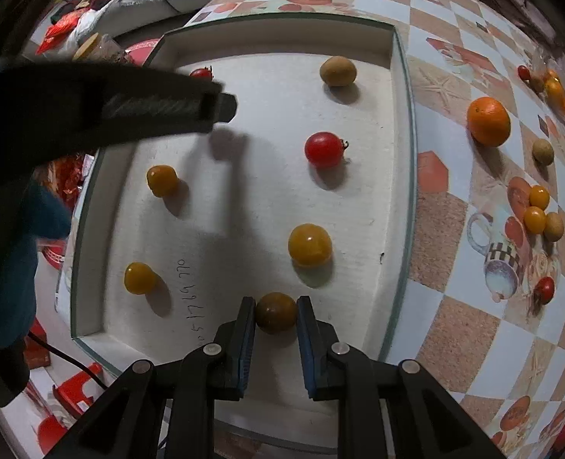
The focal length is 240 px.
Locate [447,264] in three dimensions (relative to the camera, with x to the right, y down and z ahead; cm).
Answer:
(10.6, 2.0, 12.3)

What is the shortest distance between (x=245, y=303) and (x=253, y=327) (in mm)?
13

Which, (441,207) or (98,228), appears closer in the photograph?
(441,207)

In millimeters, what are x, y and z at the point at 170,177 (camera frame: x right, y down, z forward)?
(-73, -35, 140)

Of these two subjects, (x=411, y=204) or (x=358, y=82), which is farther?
(x=358, y=82)

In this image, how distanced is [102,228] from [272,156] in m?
0.15

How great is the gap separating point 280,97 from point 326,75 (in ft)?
0.12

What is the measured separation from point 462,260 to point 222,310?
159 millimetres

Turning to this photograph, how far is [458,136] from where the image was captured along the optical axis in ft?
0.43

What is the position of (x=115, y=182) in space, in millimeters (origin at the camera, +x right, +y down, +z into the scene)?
(-138, -42, 159)

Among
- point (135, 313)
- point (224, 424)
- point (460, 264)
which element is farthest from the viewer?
point (135, 313)

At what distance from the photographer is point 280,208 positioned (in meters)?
0.14

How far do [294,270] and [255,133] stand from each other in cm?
9.3

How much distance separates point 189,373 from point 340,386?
0.153 ft

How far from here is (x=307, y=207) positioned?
137 mm

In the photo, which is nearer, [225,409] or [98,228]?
[225,409]

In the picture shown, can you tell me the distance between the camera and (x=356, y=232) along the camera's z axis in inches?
5.18

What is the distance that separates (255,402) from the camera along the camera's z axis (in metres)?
0.12

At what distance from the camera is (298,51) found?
0.519 feet

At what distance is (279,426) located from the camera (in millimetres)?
104

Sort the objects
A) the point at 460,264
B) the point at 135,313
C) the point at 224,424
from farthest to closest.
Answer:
the point at 135,313, the point at 460,264, the point at 224,424

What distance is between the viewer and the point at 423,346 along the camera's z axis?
0.12m

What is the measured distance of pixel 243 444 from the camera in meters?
0.12
